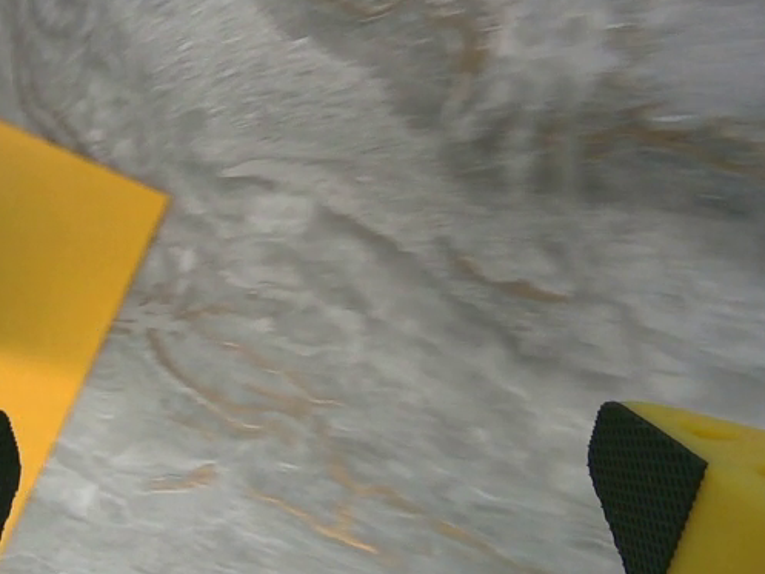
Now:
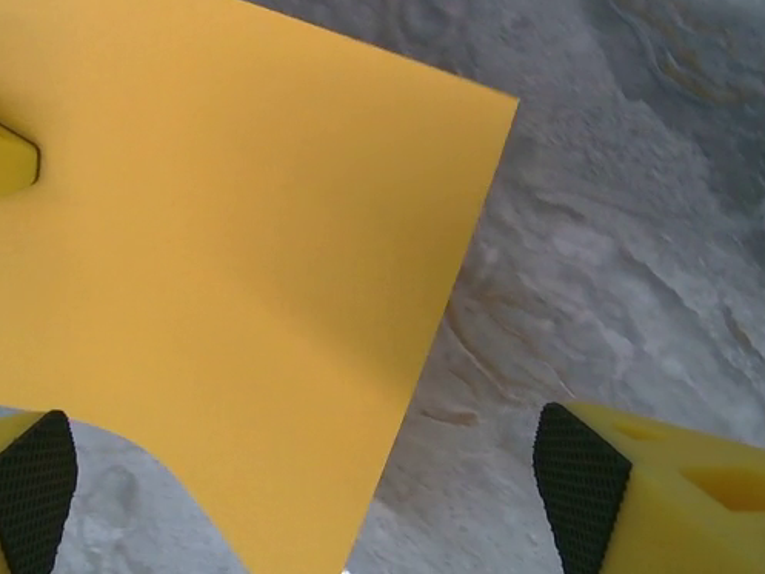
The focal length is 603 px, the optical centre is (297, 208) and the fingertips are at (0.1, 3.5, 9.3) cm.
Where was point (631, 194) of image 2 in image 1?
[318, 140]
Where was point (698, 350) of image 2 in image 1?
[427, 297]
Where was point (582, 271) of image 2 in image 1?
[288, 246]
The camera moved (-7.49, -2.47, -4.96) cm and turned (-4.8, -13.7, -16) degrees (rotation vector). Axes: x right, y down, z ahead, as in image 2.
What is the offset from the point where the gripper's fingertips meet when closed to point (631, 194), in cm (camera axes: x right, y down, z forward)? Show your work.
Same point in image 1: (318, 140)
Lens distortion: small
Without the rotation = (318, 140) rotated by (4.8, 13.7, 16) degrees = (492, 114)
Parallax in x = 492 - 631 = -139 px
Pixels from centre = 492 - 297 = 195 px
Depth = (focal length · move right - pixels from centre · move ahead) / parallax = (603 · (-7.49) - 195 · (-4.96)) / (-139) = (-4516.47 - (-967.2)) / (-139) = -3549.27 / (-139) = 25.5 cm
Right of the camera ≈ 14.3 cm
Down from the camera ≈ -0.6 cm
Offset = (right, down, depth) - fingertips = (14.3, -0.6, 25.5) - (0.1, 3.5, 9.3) = (14.2, -4.1, 16.2) cm
Would closing now pinch that exact spot? no
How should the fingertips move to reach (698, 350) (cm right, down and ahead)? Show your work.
Same point in image 1: (427, 297)
Lens distortion: small
Without the rotation = (427, 297) rotated by (4.8, 13.7, 16) degrees = (559, 307)
Parallax in x = 559 - 698 = -139 px
Pixels from centre = 559 - 297 = 262 px
Depth = (focal length · move right - pixels from centre · move ahead) / parallax = (603 · (-7.49) - 262 · (-4.96)) / (-139) = (-4516.47 - (-1299.52)) / (-139) = -3216.95 / (-139) = 23.1 cm
Right of the camera ≈ 15.5 cm
Down from the camera ≈ 5.5 cm
Offset = (right, down, depth) - fingertips = (15.5, 5.5, 23.1) - (0.1, 3.5, 9.3) = (15.4, 2.0, 13.8) cm
Would closing now pinch that exact spot? no
